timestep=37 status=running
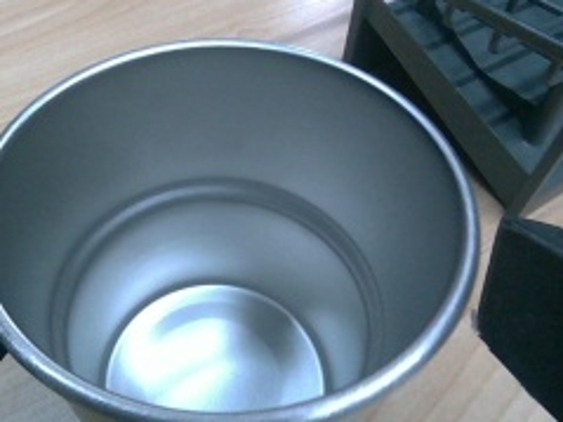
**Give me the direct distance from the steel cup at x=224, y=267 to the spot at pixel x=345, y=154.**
Around 4.6cm

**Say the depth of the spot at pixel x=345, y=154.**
Around 10.8cm

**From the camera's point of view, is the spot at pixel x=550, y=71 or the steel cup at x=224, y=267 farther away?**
The spot at pixel x=550, y=71

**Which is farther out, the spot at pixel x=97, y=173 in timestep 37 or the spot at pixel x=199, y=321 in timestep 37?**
The spot at pixel x=199, y=321 in timestep 37

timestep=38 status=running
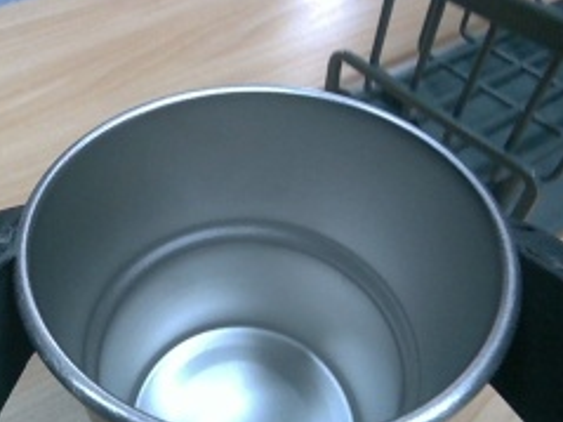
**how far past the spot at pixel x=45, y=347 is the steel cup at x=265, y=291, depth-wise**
Around 7.4cm

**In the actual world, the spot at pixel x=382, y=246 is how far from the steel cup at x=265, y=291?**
Around 3.7cm

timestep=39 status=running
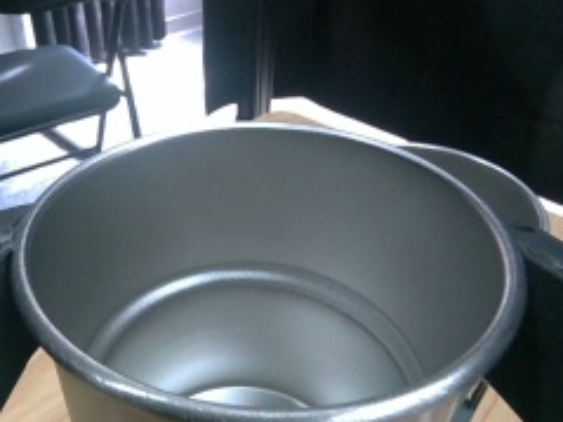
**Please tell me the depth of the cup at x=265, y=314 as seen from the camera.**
Around 13.6cm

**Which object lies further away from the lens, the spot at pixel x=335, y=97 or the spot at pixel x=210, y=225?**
The spot at pixel x=335, y=97

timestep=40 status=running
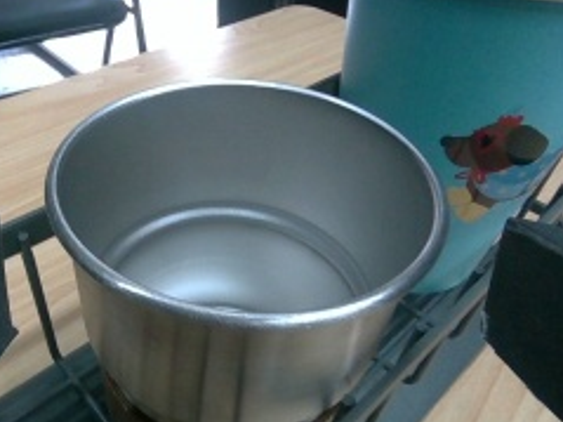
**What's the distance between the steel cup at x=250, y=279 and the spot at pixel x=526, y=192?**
Around 9.1cm

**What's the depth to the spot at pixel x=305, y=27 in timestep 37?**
Around 26.6cm

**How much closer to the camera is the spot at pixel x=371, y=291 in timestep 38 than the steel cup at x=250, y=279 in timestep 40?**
2.5cm

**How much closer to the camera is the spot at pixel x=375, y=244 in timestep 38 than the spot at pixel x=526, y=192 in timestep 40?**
5.5cm

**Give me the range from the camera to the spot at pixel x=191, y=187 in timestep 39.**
Around 12.0cm

